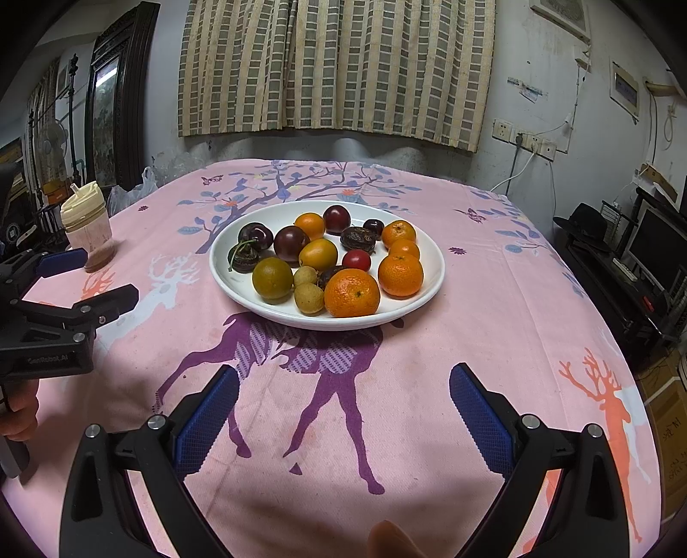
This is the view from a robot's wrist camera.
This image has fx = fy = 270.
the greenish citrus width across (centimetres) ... 3.7
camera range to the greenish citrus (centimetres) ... 22.4
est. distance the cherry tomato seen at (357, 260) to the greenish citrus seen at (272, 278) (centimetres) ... 9.0
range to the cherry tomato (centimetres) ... 26.8
